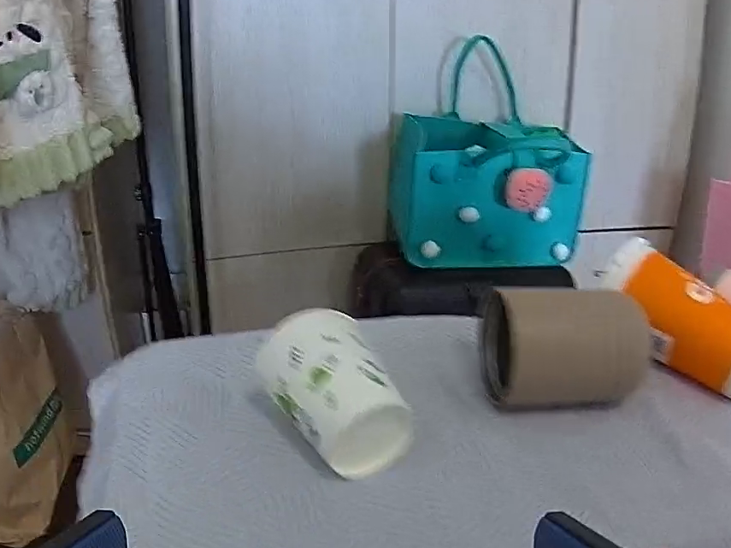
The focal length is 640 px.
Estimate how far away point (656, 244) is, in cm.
125.3
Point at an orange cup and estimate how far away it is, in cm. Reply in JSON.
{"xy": [692, 322], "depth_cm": 40.3}
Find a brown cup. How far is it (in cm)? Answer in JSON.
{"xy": [562, 357], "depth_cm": 36.3}
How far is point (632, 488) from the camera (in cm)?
33.3
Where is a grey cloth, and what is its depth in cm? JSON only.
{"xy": [315, 540], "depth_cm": 30.7}
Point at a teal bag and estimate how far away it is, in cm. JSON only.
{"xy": [486, 200], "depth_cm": 88.4}
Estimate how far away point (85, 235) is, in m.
1.076
